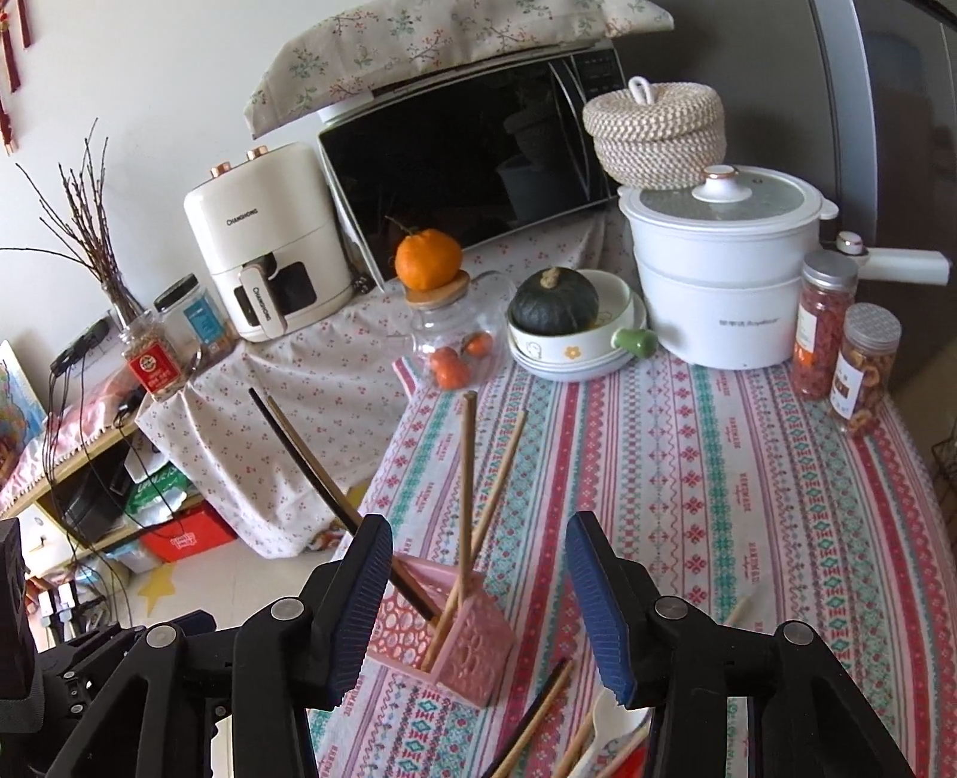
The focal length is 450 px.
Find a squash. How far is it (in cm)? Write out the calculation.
Pixel: (556, 301)
Edge pixels: (511, 301), (598, 301)
Apparent size = 598 − 511 = 87 px
Real size ≈ 10.1 cm
Distance from the camera = focal length × real size / apparent size = 450 × 10.1 / 87 = 52.2 cm
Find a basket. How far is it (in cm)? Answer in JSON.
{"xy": [656, 136], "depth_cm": 36.9}
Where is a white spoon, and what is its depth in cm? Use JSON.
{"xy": [616, 722], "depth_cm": 23.1}
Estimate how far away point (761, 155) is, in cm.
52.4
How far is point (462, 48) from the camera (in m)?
0.44
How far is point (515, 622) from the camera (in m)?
0.32
